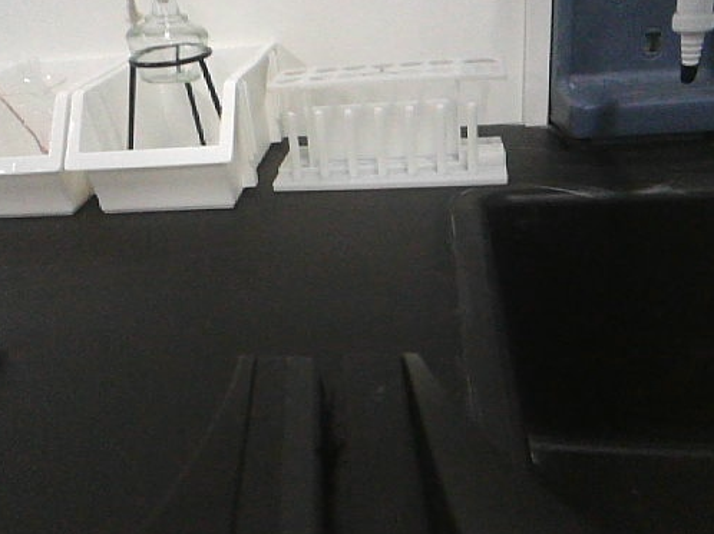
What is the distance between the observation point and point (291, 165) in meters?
0.700

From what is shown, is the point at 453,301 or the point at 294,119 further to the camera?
the point at 294,119

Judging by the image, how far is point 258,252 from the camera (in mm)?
579

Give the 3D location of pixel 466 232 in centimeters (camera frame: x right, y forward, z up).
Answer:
(9.0, 58.5, 2.8)

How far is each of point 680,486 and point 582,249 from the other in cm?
22.4

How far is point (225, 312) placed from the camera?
500 millimetres

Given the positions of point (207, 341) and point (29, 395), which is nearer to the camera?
point (29, 395)

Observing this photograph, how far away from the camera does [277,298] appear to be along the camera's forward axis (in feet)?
1.685

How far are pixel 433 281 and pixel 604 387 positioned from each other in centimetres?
26.3

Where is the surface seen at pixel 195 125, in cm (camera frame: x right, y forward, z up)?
(-17.7, 76.8, 15.6)

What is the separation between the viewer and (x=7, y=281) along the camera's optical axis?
1.825 feet

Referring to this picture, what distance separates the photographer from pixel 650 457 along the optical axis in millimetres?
695

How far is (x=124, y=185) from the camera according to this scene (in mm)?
656

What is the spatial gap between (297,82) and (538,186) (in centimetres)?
24.6

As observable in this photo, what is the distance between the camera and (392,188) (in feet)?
2.224

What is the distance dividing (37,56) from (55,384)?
1.782 ft

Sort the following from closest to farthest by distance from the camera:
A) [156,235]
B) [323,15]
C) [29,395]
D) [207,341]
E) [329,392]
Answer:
[329,392], [29,395], [207,341], [156,235], [323,15]
